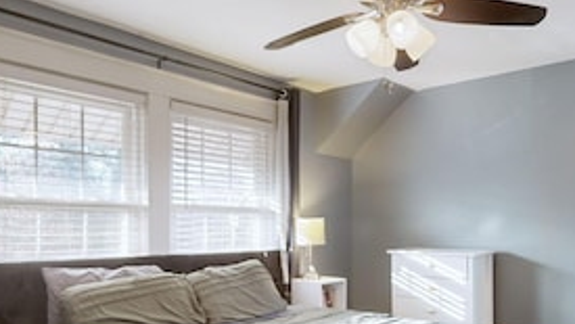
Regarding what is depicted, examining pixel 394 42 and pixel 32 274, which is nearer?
pixel 394 42

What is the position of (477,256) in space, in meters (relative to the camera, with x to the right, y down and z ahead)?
(1.42, 0.71, 3.59)

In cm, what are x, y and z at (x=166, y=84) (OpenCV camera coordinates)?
(-78, -49, 359)

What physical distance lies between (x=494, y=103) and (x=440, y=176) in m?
0.73

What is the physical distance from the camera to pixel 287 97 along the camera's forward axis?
4310 millimetres

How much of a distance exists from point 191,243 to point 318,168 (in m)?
1.46

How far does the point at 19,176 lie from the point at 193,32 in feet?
4.30

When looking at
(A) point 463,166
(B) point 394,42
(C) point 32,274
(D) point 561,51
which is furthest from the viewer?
(A) point 463,166

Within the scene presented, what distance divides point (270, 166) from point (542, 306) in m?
2.37

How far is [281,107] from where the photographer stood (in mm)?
4296

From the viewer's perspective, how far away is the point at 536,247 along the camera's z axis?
3569mm

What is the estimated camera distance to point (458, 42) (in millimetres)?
3320

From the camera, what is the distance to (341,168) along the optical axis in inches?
190

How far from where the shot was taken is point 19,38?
297 centimetres

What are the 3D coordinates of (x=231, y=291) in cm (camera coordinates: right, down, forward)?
(-33, 81, 311)

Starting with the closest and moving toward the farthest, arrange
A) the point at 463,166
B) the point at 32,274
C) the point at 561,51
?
the point at 32,274
the point at 561,51
the point at 463,166

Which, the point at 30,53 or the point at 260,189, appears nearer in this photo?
the point at 30,53

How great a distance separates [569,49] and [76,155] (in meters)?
3.20

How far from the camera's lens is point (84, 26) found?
10.6 feet

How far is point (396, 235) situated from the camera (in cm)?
449

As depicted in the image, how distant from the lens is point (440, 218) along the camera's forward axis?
4185 mm

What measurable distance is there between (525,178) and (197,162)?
243cm

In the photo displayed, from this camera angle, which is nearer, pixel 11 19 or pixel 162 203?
pixel 11 19
